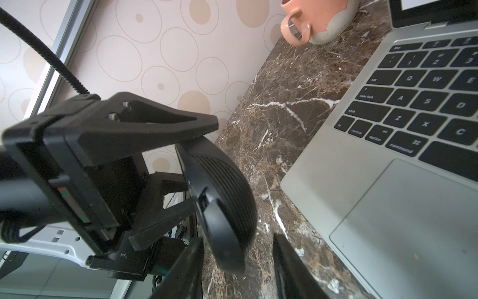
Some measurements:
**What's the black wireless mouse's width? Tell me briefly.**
Somewhere near 3.0 cm.

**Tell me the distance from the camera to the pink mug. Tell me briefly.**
25.9 cm or so.

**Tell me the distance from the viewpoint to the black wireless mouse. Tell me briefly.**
It's roughly 8.1 cm from the lens.

